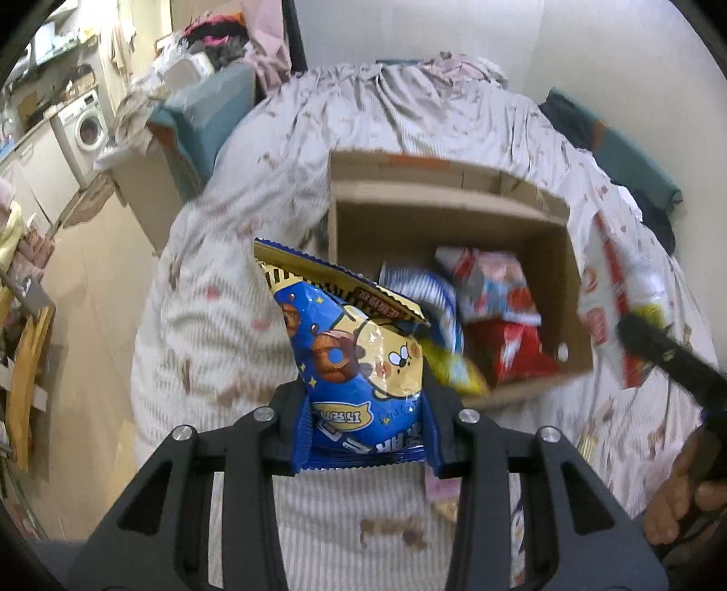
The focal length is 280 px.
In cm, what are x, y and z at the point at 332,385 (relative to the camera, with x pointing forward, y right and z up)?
(8.6, -1.1, -3.0)

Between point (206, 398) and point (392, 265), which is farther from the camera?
point (392, 265)

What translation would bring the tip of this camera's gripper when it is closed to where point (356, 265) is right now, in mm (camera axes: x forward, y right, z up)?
(198, -11, 66)

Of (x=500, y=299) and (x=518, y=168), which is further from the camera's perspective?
(x=518, y=168)

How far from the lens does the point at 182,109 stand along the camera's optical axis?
0.967 feet

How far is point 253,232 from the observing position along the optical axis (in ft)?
1.328

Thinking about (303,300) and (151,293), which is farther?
(151,293)

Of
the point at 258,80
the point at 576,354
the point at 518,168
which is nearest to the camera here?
the point at 576,354

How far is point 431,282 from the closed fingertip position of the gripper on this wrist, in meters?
0.151

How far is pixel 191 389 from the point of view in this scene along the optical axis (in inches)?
10.61

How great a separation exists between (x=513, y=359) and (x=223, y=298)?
35.9 cm

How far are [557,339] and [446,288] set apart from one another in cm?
17.7

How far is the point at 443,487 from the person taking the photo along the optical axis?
225 mm

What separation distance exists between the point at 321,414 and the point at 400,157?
1.283 feet

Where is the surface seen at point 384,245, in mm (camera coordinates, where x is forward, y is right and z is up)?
(320, 22, 53)

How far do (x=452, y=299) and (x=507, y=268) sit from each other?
8.2cm

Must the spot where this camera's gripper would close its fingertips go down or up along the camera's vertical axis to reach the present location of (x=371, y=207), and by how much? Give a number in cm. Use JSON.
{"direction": "up", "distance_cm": 11.1}

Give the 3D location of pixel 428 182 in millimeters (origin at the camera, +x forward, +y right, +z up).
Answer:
(408, 98, 171)

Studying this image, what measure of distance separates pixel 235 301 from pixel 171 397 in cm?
15.1

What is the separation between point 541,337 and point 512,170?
16.46 inches

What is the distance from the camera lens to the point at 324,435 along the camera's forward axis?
8.8cm

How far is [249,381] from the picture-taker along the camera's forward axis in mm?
263

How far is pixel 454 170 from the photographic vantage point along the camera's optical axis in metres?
0.403

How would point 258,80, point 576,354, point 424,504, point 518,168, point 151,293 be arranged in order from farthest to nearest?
point 258,80, point 518,168, point 151,293, point 576,354, point 424,504

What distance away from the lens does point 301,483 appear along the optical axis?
21.6 cm

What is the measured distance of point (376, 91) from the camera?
2.962 feet

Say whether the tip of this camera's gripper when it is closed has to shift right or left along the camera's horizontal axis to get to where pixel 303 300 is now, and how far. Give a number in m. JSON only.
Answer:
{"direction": "left", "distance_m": 0.020}
